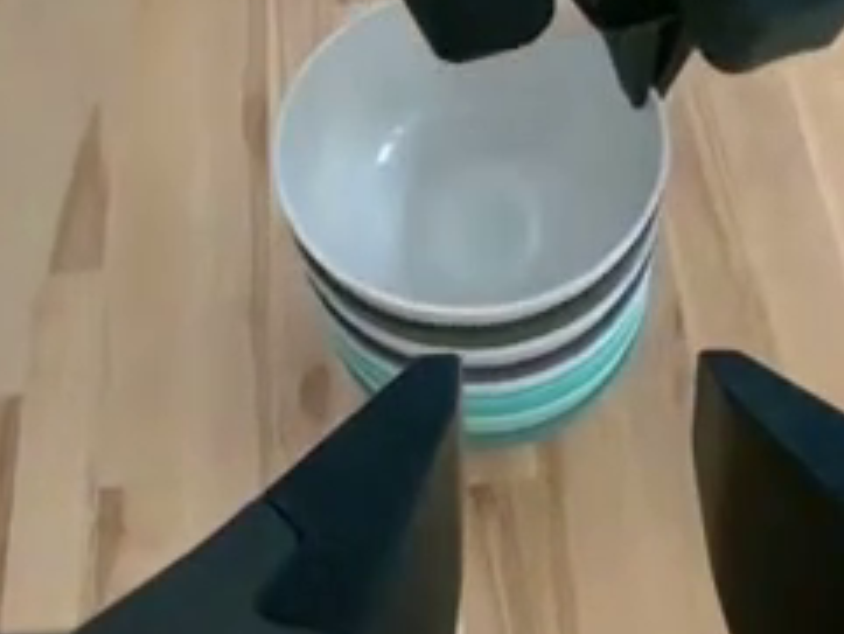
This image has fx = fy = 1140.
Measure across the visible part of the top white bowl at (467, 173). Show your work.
True size ≈ 15.1 cm
Edge pixels: (278, 139), (655, 201)
Size in the image = √((655 - 278)² + (201 - 139)²) = 382 px
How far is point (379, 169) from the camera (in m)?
0.507
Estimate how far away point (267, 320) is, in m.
0.626
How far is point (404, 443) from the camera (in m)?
0.083
